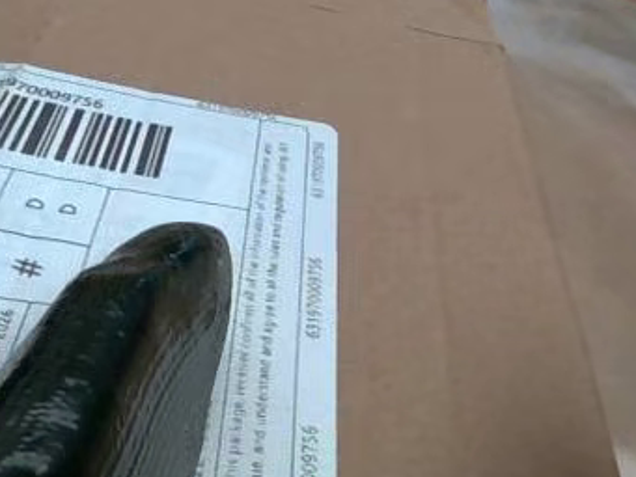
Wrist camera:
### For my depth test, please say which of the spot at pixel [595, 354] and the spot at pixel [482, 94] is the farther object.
spot at pixel [482, 94]

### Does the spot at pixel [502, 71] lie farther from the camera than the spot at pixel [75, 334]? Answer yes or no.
Yes.

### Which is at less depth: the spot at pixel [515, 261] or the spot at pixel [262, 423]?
spot at pixel [262, 423]

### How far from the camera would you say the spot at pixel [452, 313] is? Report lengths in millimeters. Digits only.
129

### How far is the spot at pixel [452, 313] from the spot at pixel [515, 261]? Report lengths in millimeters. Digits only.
22

